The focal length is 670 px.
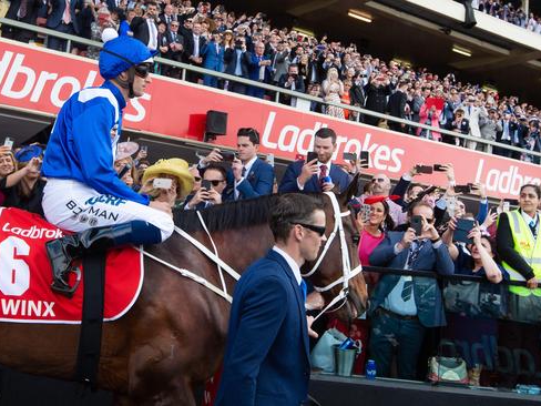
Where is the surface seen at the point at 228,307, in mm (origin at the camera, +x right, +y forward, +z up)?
(-247, 3963, -621)

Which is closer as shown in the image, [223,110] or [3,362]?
[3,362]

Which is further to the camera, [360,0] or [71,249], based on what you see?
[360,0]

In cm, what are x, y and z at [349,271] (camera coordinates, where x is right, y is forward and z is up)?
(51, 427, -43)

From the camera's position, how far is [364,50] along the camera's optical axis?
2652 cm

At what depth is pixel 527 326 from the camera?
20.0ft

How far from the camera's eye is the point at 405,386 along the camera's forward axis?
19.1 ft

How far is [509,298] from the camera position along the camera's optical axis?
6073 millimetres

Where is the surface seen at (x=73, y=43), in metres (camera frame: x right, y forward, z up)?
(-3.67, 12.44, 2.97)

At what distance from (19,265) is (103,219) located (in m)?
0.54

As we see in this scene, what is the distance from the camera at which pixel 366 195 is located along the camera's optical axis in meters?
7.79

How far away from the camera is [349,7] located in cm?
2318

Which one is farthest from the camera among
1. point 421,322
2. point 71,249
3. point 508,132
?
point 508,132

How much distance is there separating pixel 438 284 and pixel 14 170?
397cm

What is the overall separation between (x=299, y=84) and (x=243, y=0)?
29.6 feet

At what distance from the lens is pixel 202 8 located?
51.3 feet

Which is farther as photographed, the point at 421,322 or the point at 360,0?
the point at 360,0

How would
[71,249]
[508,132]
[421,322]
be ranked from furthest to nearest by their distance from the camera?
1. [508,132]
2. [421,322]
3. [71,249]

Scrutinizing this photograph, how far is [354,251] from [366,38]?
23.2m

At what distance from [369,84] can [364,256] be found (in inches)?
481

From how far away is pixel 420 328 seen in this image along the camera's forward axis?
5941 mm

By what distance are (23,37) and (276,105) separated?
553 cm

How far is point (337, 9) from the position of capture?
23.4 metres
